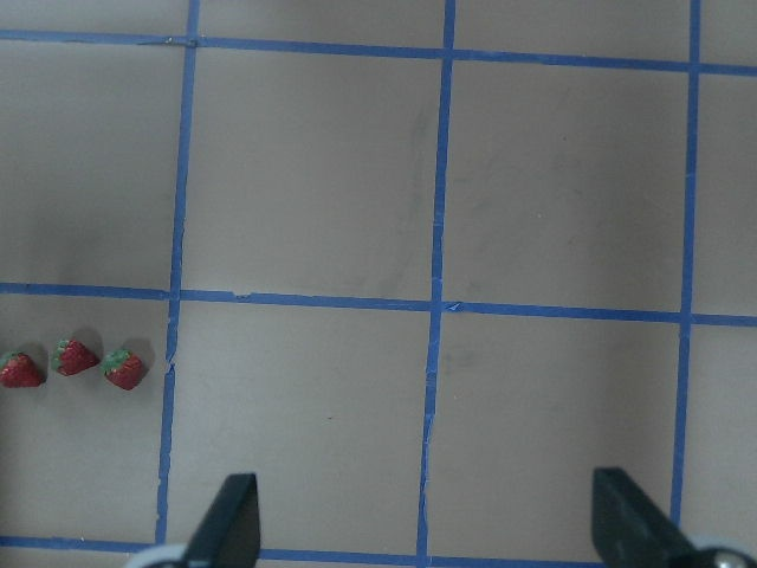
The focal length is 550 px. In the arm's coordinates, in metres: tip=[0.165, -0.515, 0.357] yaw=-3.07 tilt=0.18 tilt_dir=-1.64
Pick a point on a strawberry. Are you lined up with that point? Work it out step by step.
Strawberry: at (72, 357)
Where the gripper would land: (389, 375)
Gap right in the picture: about -0.279 m
Gap up in the picture: about 0.024 m
Picture right, in the arm's axes = (cos(yaw), sin(yaw)) = (cos(-3.07), sin(-3.07)) = (-0.997, -0.072)
Picture up, in the arm's axes = (-sin(yaw), cos(yaw)) = (0.072, -0.997)
Move = gap right * picture right + gap up * picture up = -0.279 * (-0.997, -0.072) + 0.024 * (0.072, -0.997) = (0.280, -0.004) m
Goal = tip + move = (0.165, -0.515) + (0.280, -0.004) = (0.445, -0.519) m
Length of the move = sqrt(0.280^2 + (-0.004)^2) = 0.280 m
Lined up (within 0.02 m)? 0.280 >= 0.02, so no
